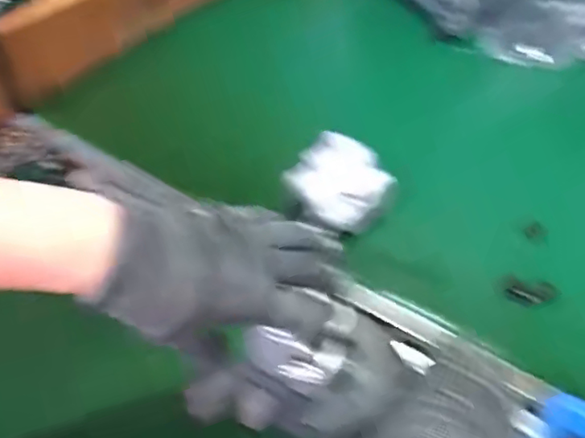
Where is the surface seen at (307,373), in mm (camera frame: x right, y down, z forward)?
(10, 103, 393)

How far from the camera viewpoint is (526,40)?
0.828 m

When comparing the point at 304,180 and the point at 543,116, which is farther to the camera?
the point at 543,116

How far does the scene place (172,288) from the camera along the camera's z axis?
312 mm

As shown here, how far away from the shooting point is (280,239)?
0.365m

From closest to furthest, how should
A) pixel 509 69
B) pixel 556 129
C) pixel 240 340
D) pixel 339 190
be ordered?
pixel 240 340 → pixel 339 190 → pixel 509 69 → pixel 556 129

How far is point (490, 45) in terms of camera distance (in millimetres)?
787

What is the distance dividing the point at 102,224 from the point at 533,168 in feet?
2.431

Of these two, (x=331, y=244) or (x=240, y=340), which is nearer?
(x=240, y=340)

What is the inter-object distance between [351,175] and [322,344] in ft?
0.553

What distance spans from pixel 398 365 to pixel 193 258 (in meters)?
0.223

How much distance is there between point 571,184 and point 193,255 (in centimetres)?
74.9

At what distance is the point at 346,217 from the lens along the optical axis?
522 millimetres

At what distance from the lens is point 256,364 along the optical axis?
0.397 metres

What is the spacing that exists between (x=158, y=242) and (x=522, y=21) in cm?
72.2

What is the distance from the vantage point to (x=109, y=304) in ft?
1.002

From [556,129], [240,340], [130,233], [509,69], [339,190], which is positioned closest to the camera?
[130,233]

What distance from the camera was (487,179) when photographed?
2.884 feet

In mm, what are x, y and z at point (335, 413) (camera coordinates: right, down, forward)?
(30, 134, 407)

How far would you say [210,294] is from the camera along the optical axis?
0.321m

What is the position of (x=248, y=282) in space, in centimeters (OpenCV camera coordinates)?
(-2.4, 3.5, 33.1)

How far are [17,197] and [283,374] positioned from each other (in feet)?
0.654

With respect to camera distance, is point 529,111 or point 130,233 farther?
point 529,111
